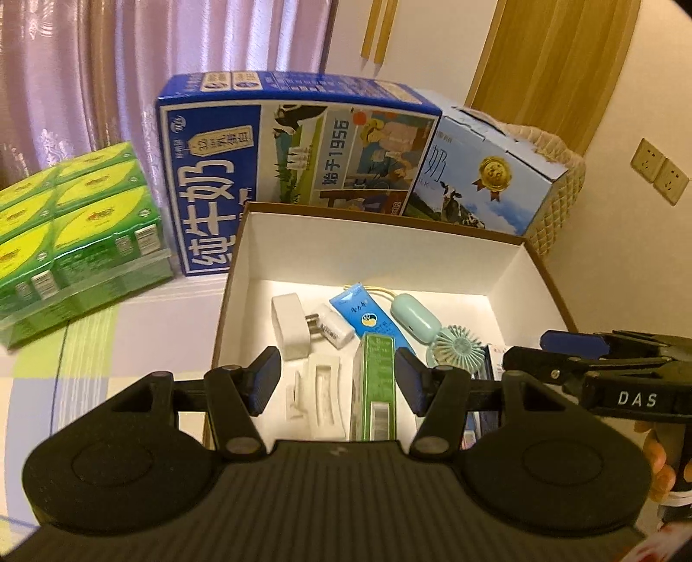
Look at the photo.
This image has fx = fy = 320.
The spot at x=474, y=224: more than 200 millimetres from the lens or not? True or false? True
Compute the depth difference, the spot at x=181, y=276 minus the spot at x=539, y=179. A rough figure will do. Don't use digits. Fifty-three millimetres
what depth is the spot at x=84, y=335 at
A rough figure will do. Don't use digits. Two hundred eighty-three millimetres
